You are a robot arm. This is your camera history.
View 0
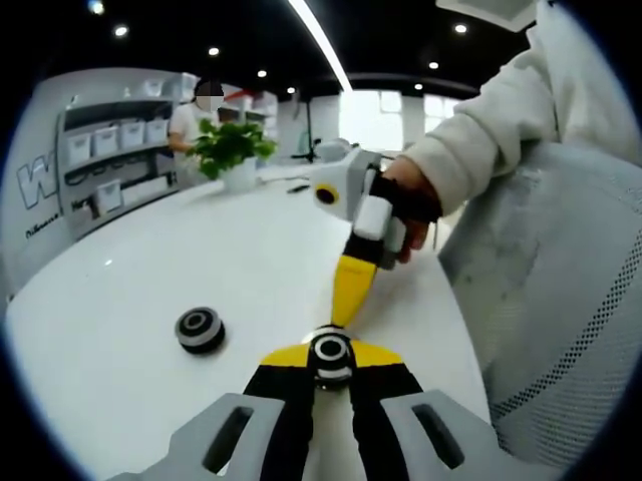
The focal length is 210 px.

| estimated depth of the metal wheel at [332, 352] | 117 mm |
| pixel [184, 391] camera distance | 97 mm |
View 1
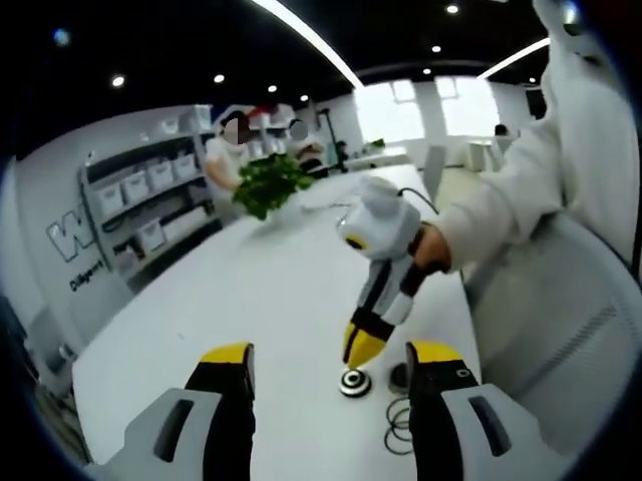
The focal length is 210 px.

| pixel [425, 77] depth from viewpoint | 3533 mm |
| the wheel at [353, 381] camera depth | 226 mm |
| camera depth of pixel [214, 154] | 1321 mm |
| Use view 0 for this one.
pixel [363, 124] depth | 4546 mm |
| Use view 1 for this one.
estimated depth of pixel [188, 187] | 2408 mm |
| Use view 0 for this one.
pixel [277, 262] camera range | 261 mm |
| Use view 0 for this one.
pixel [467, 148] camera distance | 182 mm |
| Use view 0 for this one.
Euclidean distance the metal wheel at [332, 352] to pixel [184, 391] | 111 mm |
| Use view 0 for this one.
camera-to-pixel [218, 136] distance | 611 mm |
